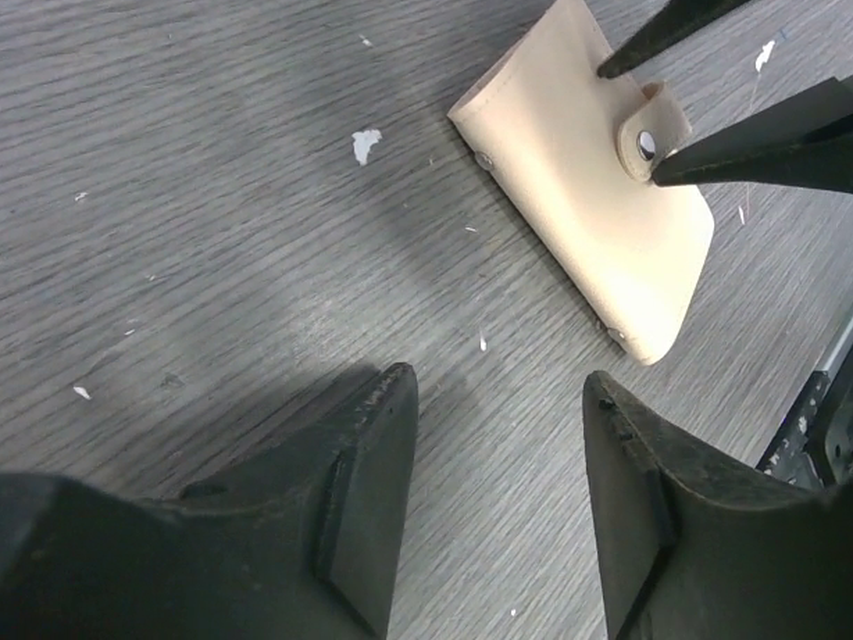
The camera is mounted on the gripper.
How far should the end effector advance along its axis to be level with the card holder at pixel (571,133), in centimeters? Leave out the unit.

7.2

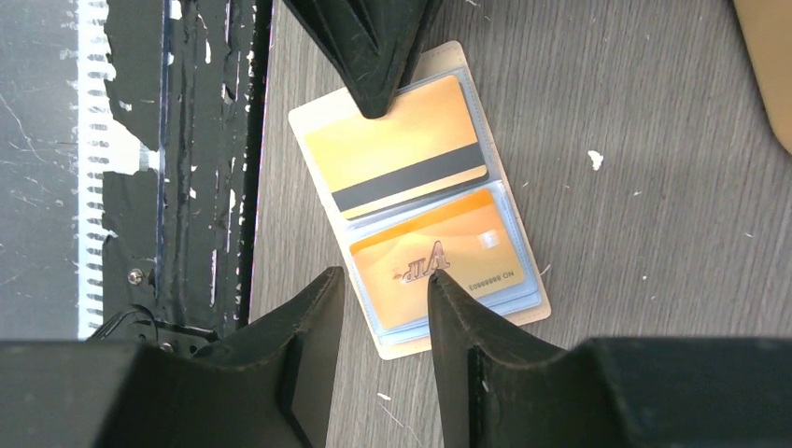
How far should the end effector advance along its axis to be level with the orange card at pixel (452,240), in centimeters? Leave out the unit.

5.4

